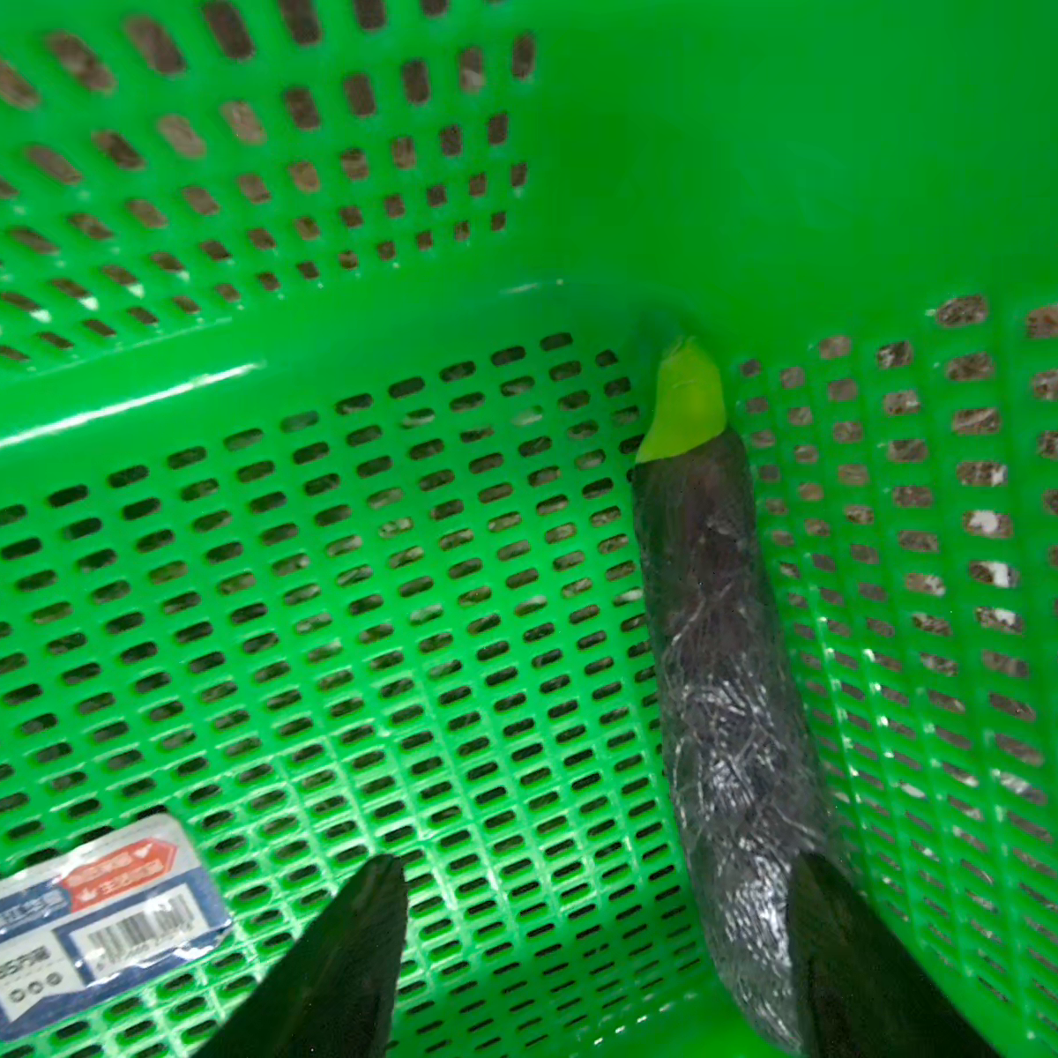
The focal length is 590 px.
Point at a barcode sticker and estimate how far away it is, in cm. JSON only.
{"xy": [71, 916], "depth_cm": 13.5}
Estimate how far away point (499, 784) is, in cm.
15.4
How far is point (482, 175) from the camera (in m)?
0.110
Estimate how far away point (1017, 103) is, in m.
0.066
